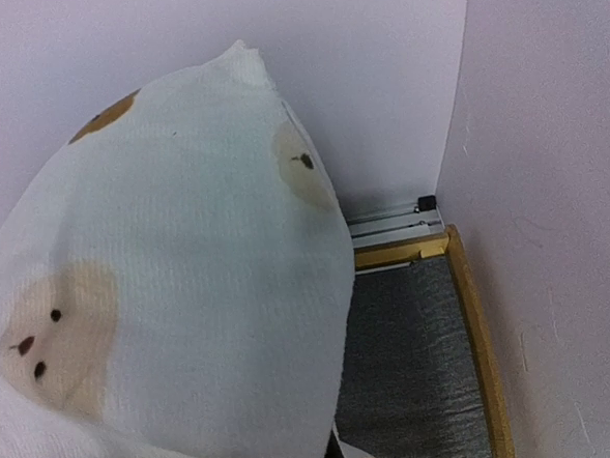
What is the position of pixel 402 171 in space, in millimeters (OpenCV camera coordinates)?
(148, -87, 524)

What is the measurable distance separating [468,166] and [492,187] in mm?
63

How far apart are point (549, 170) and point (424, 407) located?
28.5cm

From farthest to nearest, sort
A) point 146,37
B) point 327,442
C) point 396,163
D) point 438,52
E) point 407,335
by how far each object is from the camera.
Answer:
1. point 396,163
2. point 407,335
3. point 438,52
4. point 146,37
5. point 327,442

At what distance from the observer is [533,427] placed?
0.302 meters

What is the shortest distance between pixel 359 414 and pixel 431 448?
9.3cm

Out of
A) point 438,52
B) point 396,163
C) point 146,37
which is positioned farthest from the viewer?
point 396,163

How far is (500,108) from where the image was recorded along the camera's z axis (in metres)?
0.314

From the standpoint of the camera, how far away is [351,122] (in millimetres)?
433

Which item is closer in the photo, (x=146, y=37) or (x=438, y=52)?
(x=146, y=37)

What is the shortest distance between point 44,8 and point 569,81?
46.7 centimetres

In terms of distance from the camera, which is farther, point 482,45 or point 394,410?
point 394,410

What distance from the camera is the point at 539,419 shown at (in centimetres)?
29.3

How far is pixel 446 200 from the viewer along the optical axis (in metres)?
0.524

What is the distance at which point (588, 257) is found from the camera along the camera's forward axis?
0.218 meters

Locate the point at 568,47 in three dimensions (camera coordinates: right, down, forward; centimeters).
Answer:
(19.4, -13.4, 18.9)

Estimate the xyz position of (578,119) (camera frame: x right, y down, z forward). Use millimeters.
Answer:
(204, -82, 203)

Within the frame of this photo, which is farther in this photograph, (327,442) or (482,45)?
(482,45)

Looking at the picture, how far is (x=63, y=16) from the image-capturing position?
0.823ft

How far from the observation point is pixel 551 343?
0.278 meters

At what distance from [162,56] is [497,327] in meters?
0.504

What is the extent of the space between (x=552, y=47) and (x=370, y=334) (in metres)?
0.361

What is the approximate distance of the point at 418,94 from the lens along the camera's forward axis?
403mm
